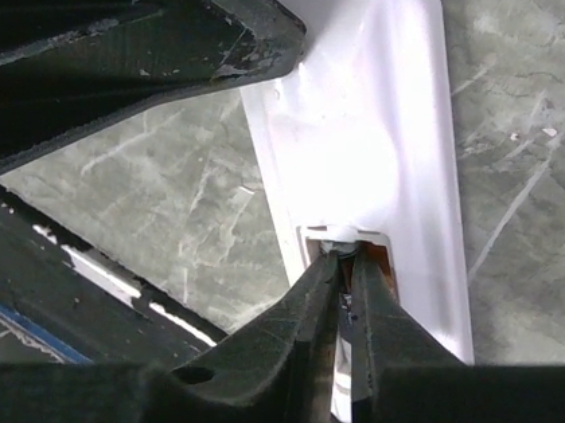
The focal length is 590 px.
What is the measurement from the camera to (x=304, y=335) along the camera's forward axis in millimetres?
92

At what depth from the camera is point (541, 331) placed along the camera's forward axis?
0.152m

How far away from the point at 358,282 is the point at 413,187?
2.5 cm

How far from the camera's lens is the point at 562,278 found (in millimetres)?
140

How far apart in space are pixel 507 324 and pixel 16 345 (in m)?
0.219

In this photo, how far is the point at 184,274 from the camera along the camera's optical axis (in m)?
0.209

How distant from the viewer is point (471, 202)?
0.141 meters

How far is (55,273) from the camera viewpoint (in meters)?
0.244

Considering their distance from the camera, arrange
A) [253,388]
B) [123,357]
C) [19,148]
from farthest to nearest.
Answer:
[123,357]
[19,148]
[253,388]

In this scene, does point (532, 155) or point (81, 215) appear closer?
point (532, 155)

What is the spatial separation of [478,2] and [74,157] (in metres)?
0.141

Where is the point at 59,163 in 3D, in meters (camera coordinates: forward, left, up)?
(0.209, 0.074, 0.017)

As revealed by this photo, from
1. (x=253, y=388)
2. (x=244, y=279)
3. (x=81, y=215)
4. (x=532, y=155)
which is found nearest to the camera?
(x=253, y=388)

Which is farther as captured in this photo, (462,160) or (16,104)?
(462,160)

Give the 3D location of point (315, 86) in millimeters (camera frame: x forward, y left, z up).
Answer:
(123, -7, 26)

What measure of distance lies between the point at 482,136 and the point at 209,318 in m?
0.124

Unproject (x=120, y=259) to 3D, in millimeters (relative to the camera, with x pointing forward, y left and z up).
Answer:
(222, 57, -17)

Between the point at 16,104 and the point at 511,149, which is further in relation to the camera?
the point at 511,149

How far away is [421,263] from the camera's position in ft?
0.454

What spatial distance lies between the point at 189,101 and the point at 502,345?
11.3 centimetres

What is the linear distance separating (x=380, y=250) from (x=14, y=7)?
89 mm

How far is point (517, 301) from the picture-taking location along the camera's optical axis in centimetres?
15.1

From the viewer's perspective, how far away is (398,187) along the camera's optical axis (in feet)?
0.421
